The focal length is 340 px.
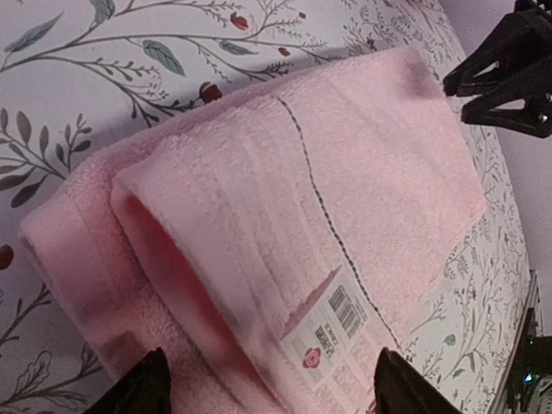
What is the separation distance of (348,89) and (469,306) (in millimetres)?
238

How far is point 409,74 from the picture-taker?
0.229 meters

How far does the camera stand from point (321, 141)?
0.468 feet

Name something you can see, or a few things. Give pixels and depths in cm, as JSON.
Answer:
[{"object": "label", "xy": [327, 327], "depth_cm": 13.0}]

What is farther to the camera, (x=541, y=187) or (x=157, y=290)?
(x=541, y=187)

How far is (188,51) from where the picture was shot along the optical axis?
137mm

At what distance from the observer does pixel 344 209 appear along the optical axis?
0.151 metres

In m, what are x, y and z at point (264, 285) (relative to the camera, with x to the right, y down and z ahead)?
(-0.004, 0.026, 0.110)

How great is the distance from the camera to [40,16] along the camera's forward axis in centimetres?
9.5

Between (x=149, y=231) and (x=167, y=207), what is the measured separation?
0.034 feet

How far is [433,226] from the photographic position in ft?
0.693

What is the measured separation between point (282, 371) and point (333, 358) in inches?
1.09

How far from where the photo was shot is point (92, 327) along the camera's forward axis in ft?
0.263

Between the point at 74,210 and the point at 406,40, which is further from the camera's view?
the point at 406,40

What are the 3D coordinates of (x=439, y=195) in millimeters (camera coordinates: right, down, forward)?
(114, -7, 218)

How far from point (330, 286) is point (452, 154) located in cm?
17.9

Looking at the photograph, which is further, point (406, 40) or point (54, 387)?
point (406, 40)

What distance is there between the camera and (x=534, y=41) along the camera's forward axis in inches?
6.48
